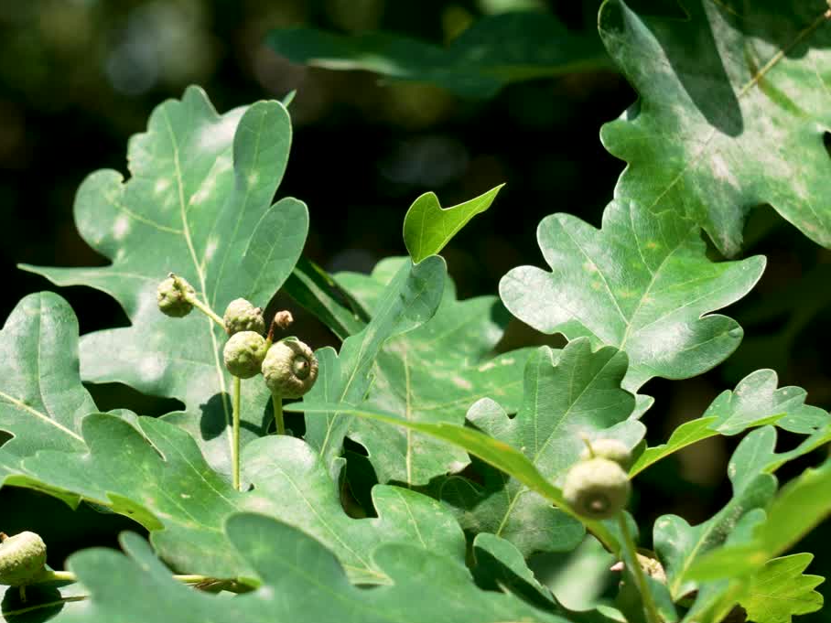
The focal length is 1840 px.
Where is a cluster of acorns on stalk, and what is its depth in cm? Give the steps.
Pixel: (249, 340)
Endpoints: (160, 283), (313, 382)
Size in pixels = sqrt((313 - 160)**2 + (382 - 283)**2) = 182 px
True size ~ 2.9 cm
Depth = focal length * true size / size in pixels = 1840 * 2.9 / 182 = 29.3 cm
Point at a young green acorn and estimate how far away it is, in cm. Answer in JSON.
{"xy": [597, 488], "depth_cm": 24.0}
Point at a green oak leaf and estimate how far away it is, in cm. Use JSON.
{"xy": [136, 482], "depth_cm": 26.9}
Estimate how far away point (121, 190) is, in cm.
35.4
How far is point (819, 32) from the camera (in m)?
0.370
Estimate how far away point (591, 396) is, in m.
0.282
